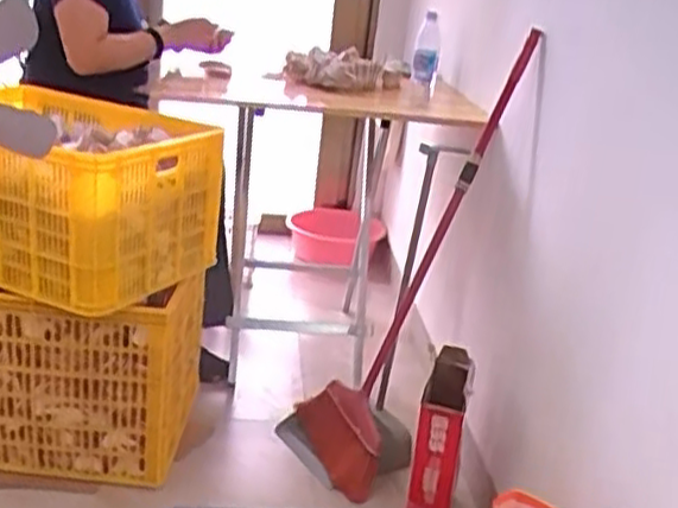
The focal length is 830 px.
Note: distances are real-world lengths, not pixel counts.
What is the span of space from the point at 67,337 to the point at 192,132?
1.548 ft

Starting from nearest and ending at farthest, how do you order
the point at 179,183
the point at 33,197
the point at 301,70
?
the point at 33,197
the point at 179,183
the point at 301,70

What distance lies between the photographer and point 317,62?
6.423 ft

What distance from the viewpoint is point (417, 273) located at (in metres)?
2.315

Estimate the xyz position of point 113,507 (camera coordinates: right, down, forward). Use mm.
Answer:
(-463, 521, 1682)

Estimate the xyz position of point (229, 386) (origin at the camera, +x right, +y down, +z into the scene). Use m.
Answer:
(-0.305, 0.370, 2.296)

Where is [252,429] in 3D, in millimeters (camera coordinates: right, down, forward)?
(-221, 446, 2096)

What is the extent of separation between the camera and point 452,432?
165.8cm

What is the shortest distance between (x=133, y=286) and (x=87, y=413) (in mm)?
282

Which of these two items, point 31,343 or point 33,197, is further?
point 31,343

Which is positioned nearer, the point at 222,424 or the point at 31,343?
the point at 31,343

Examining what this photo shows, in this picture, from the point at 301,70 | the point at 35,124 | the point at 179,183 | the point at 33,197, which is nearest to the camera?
the point at 35,124

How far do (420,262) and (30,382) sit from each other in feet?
3.552

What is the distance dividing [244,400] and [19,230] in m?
0.995

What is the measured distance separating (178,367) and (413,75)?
117.3 cm

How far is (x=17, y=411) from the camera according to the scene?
1645 millimetres

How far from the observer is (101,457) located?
5.577 feet

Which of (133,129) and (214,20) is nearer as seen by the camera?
(133,129)

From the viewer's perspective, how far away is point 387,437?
217.8 centimetres

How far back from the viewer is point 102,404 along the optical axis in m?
1.647

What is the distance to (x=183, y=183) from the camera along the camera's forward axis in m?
1.589

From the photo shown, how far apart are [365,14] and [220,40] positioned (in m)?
0.974

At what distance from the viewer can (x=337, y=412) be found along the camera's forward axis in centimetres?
200.6
